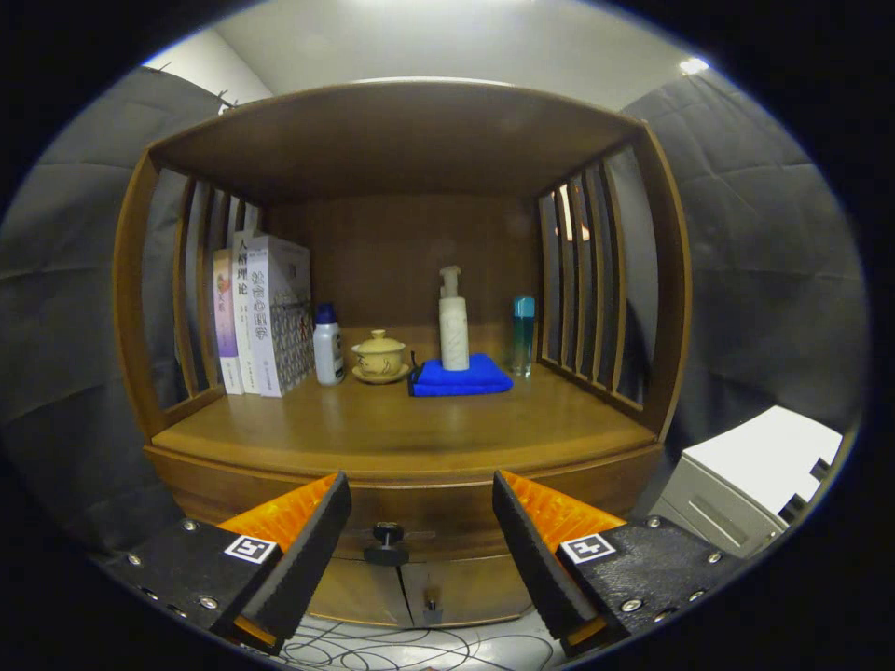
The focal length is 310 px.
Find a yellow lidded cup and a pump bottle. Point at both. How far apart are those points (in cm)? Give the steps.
Yellow lidded cup: pixel (378, 356), depth ≈ 42.4 cm
Pump bottle: pixel (453, 326), depth ≈ 45.8 cm
Gap across the image ≈ 11.9 cm
Depth gap = 45.8 - 42.4 = 3.4 cm
Distance = √(gap across the image² + depth gap²) = √(11.9² + 3.4²) = 12.4 cm
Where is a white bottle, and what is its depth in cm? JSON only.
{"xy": [327, 348], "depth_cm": 42.0}
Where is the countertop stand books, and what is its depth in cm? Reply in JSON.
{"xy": [264, 318], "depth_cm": 35.9}
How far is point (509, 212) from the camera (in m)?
0.50
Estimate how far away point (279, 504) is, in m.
0.10
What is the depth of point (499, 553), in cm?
22.1
